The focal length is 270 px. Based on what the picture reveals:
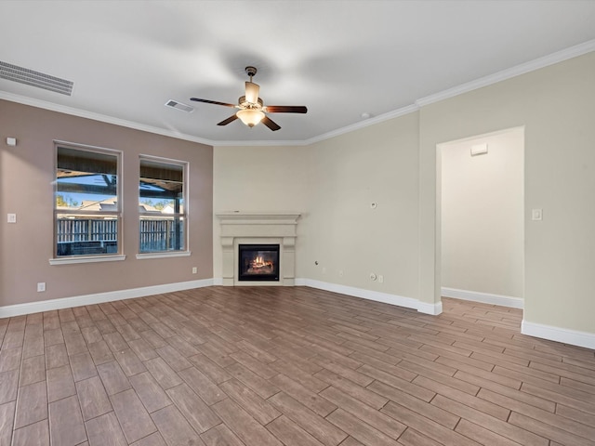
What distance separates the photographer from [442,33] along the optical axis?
98.7 inches

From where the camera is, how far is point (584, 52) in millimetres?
2699

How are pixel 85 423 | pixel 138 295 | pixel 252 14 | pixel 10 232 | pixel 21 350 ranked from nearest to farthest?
1. pixel 85 423
2. pixel 252 14
3. pixel 21 350
4. pixel 10 232
5. pixel 138 295

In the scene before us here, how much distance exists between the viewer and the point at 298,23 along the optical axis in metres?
2.37

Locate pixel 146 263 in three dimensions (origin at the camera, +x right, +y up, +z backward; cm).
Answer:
(-271, -73, -483)

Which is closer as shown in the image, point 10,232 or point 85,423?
point 85,423

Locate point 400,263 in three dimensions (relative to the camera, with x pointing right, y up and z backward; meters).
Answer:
(1.61, -0.64, -4.23)

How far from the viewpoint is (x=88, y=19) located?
2.33 metres

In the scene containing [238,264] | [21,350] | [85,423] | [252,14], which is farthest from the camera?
[238,264]

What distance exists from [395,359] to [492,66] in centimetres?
333

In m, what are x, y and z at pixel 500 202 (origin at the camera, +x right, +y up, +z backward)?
(3.28, 0.34, -4.35)

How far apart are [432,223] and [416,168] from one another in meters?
0.87

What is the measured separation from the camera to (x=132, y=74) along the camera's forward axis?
3174 millimetres

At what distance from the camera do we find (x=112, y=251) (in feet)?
14.9

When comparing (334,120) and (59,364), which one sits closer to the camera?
(59,364)

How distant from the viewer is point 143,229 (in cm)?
489

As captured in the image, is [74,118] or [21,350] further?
[74,118]

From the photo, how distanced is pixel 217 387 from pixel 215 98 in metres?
3.51

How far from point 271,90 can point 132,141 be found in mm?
2797

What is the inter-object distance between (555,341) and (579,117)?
235 cm

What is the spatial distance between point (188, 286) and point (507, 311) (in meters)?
5.39

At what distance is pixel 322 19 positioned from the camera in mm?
2318

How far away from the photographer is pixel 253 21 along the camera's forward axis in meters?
2.35
